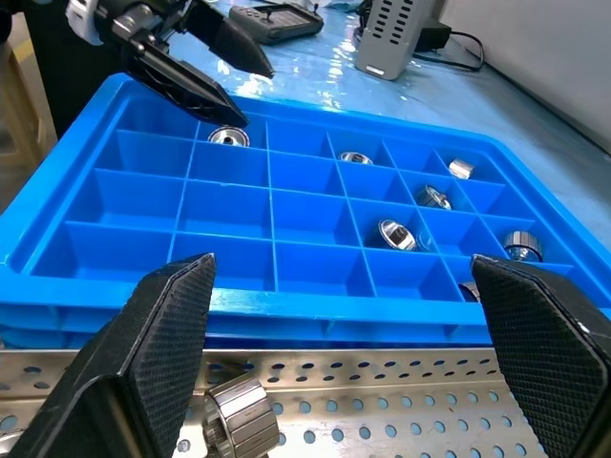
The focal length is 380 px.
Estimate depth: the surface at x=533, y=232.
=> 30.5 cm
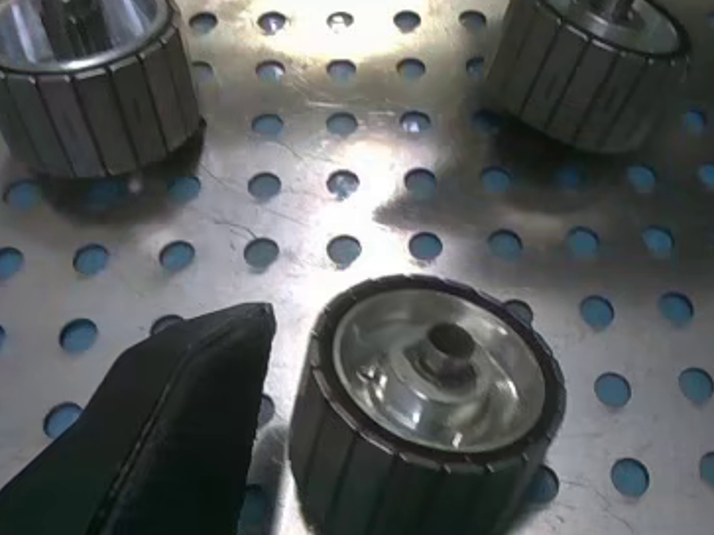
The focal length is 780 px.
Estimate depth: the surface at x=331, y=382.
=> 10.1 cm
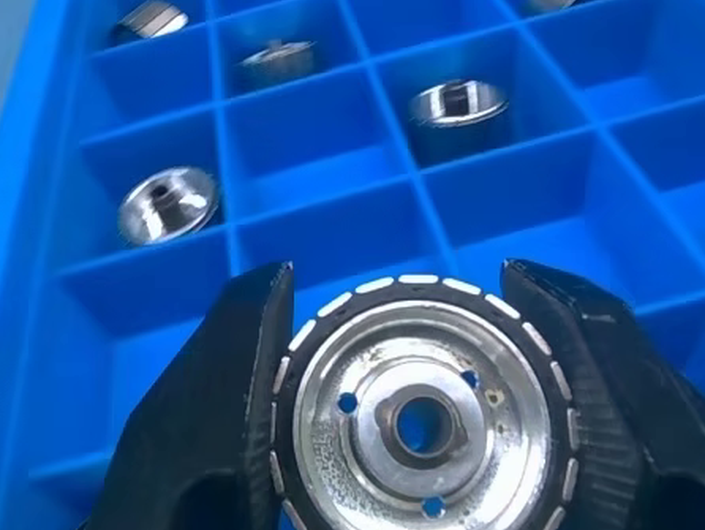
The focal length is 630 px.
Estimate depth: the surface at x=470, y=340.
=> 8.2 cm
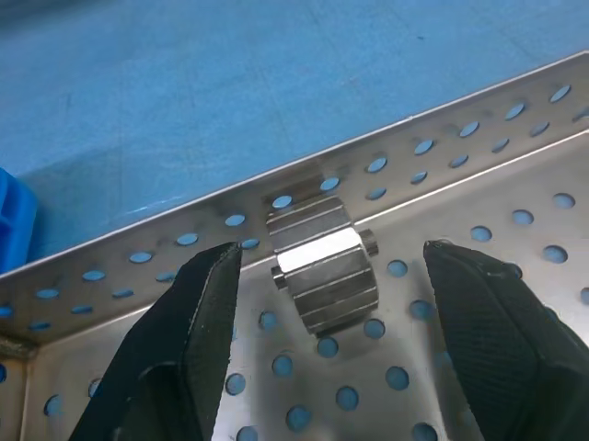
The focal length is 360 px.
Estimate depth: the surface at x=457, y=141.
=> 11.5 cm
